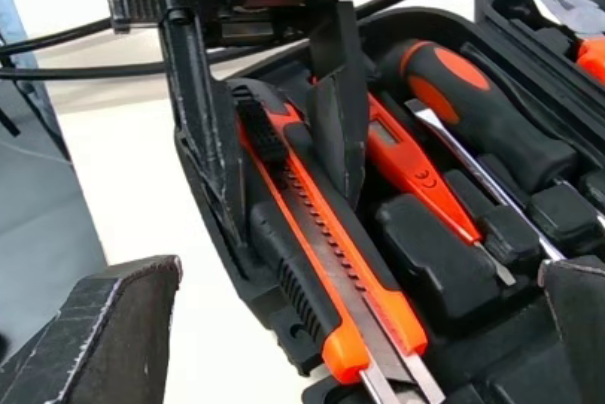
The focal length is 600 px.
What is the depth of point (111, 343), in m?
0.07
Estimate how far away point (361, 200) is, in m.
0.22
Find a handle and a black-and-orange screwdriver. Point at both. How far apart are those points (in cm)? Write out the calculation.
Handle: pixel (446, 82), depth: about 23.5 cm
Black-and-orange screwdriver: pixel (397, 155), depth: about 22.0 cm
Gap in the image plane: about 3.8 cm
Depth gap = 23.5 - 22.0 = 1.5 cm
Straight-line distance = sqrt(gap in the image plane^2 + depth gap^2) = sqrt(3.8^2 + 1.5^2) = 4.1 cm
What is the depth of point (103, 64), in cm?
30.0
